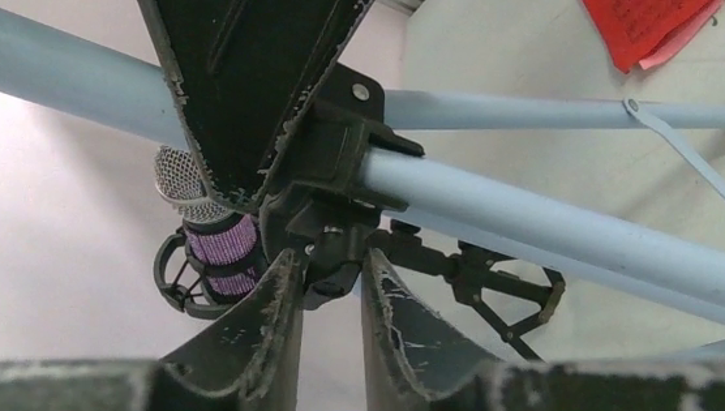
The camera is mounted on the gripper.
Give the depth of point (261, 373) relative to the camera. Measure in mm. about 69 millimetres
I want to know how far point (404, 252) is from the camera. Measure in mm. about 384 millimetres
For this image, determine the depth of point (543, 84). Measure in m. about 0.555 metres
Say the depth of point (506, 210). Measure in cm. about 13.8 centimetres
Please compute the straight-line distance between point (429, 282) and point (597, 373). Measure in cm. about 61.3 centimetres
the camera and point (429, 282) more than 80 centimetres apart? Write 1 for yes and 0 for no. 0
